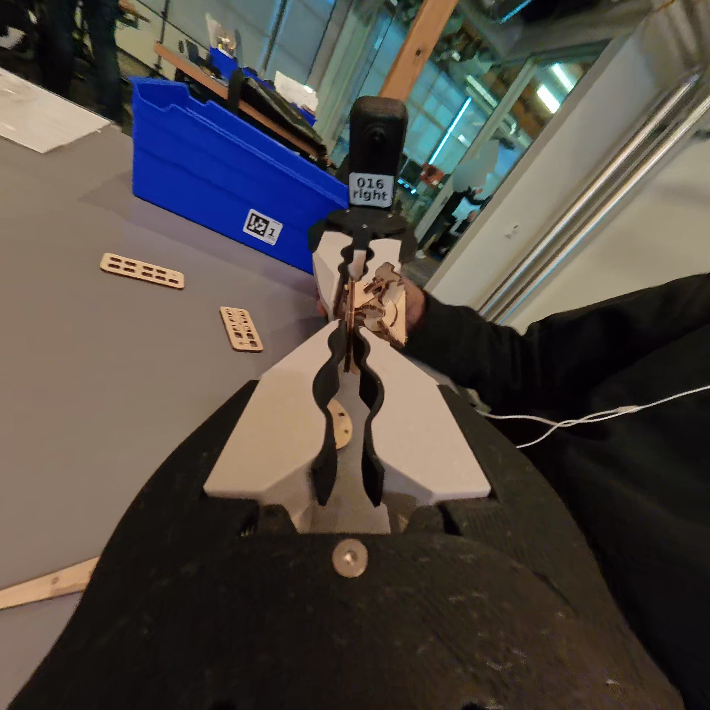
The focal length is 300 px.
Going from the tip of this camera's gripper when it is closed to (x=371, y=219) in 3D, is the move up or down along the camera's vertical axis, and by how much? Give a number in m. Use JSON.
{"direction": "up", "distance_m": 0.107}

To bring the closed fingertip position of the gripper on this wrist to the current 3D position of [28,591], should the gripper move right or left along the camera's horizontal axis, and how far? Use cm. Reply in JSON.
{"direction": "left", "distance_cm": 10.6}

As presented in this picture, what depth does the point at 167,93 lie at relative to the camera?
1.180ft

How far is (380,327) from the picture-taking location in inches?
5.49

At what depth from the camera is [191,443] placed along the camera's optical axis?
0.07 meters

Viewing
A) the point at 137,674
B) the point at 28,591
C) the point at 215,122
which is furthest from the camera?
the point at 215,122

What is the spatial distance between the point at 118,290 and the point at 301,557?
244mm

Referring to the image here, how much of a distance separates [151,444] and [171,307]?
0.396 feet

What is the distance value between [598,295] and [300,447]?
120.06 inches

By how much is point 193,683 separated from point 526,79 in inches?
177.11

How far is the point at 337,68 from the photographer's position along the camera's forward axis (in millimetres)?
4853

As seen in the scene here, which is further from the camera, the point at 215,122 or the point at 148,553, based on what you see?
the point at 215,122

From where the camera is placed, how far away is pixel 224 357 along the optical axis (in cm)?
22.0

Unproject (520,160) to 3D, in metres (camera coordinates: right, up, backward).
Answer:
(1.516, 1.784, -2.729)

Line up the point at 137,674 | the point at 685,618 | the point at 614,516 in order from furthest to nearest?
the point at 614,516
the point at 685,618
the point at 137,674

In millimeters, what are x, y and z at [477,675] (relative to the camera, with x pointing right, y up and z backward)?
(16, -42, -39)

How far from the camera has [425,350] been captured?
1.265ft

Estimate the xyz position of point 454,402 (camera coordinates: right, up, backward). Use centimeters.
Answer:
(2.9, -1.4, -8.8)

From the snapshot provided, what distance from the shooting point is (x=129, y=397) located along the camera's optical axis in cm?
16.3

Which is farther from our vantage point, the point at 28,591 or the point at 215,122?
the point at 215,122

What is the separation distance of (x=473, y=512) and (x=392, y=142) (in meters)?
0.27

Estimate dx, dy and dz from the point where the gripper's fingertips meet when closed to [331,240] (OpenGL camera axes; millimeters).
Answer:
(-19, 77, -83)

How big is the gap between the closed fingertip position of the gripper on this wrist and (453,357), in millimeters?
272

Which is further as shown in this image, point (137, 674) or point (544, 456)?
point (544, 456)

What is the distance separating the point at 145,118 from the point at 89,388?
274mm

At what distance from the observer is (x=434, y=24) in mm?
2049

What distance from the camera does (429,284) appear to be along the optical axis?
333.0 centimetres
